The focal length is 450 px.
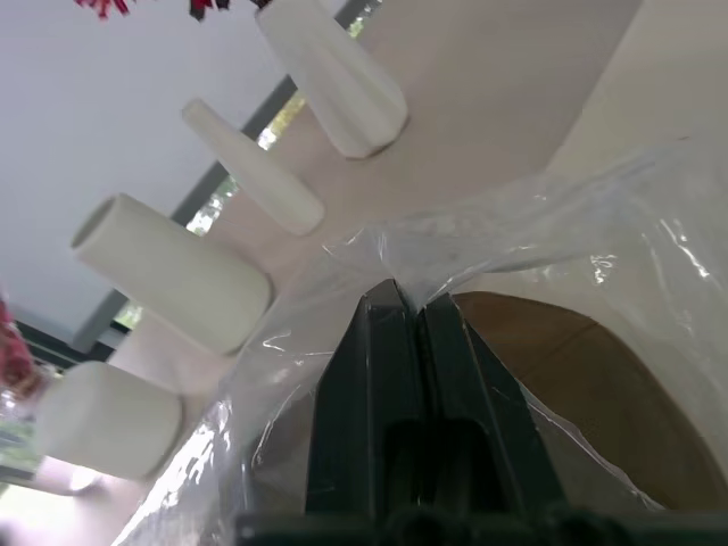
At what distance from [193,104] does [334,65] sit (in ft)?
0.36

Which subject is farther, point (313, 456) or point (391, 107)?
point (391, 107)

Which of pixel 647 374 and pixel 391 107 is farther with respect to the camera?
pixel 391 107

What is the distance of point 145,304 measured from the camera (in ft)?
0.99

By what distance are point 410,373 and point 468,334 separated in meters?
0.01

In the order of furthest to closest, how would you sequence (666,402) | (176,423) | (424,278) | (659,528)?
(176,423), (666,402), (424,278), (659,528)

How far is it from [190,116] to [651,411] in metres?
0.32

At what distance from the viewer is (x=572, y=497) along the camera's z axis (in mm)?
75

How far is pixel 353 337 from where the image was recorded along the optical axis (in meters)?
0.07

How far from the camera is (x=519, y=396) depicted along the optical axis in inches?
2.56

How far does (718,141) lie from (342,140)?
0.28 metres

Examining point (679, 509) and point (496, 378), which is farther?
point (679, 509)

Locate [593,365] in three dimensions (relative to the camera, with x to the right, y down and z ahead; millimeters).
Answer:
(77, 30, 150)

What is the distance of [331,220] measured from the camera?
1.246 feet

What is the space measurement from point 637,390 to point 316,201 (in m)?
0.29

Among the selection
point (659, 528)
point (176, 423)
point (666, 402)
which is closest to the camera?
point (659, 528)

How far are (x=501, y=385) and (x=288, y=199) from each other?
32.5 cm

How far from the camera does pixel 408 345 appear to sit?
0.07m

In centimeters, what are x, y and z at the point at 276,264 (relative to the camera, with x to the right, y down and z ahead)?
(-7.6, -1.0, 39.2)

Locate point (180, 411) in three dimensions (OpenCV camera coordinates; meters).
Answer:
(-0.141, 0.104, 0.343)

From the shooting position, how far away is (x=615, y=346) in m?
0.15

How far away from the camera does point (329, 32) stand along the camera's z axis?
0.33 meters

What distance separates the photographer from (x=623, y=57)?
27.2cm
